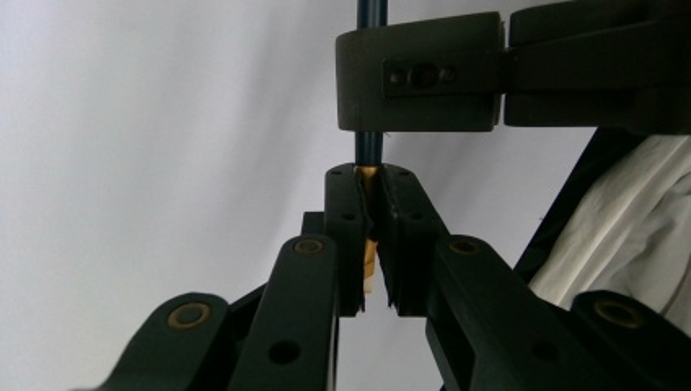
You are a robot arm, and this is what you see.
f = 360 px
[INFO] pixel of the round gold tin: Not found
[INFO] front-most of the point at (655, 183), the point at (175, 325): point at (175, 325)
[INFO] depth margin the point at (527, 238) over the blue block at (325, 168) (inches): Not found
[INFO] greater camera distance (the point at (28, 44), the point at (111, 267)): point at (111, 267)
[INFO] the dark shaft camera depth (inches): 3.6
